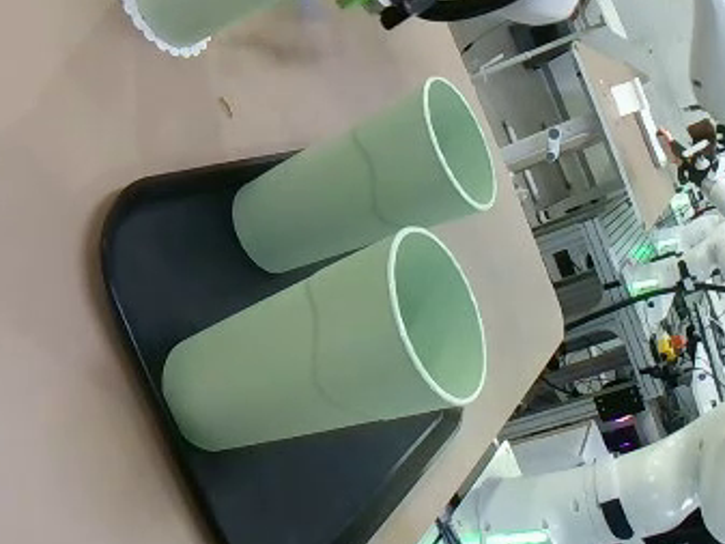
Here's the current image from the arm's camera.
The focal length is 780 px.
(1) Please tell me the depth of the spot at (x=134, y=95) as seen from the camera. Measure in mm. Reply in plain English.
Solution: Somewhere near 441 millimetres.
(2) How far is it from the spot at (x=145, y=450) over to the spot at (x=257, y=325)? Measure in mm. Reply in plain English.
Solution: Estimated: 91 millimetres.
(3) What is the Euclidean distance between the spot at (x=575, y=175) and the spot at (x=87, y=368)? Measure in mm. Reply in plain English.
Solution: Just about 2379 millimetres.
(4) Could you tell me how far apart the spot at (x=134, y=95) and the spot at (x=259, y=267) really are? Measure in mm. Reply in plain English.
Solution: About 136 millimetres apart.
